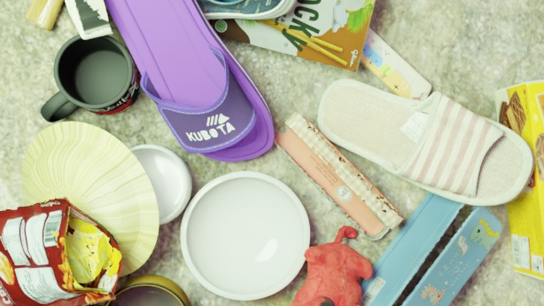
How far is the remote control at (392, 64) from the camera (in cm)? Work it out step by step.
Edge pixels: (365, 37), (428, 96)
Physical size across the line of sight ≈ 10.5 cm
Size in pixels = sqrt((428 - 365)^2 + (96 - 37)^2) = 86 px
Focal length ≈ 810 px
Depth = focal length * physical size / size in pixels = 810 * 10.5 / 86 = 98.9 cm
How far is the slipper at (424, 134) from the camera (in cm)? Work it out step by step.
Edge pixels: (326, 88), (525, 187)
Physical size across the line of sight ≈ 25.6 cm
Size in pixels = sqrt((525 - 326)^2 + (187 - 88)^2) = 222 px
Depth = focal length * physical size / size in pixels = 810 * 25.6 / 222 = 93.4 cm
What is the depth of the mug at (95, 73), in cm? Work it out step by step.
Edge pixels: (54, 78), (138, 78)
Physical size across the line of sight ≈ 9.5 cm
Size in pixels = 138 - 54 = 84 px
Depth = focal length * physical size / size in pixels = 810 * 9.5 / 84 = 91.6 cm
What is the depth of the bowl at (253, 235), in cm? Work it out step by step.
Edge pixels: (179, 238), (310, 237)
Physical size across the line of sight ≈ 15.5 cm
Size in pixels = sqrt((310 - 179)^2 + (238 - 237)^2) = 131 px
Depth = focal length * physical size / size in pixels = 810 * 15.5 / 131 = 95.8 cm
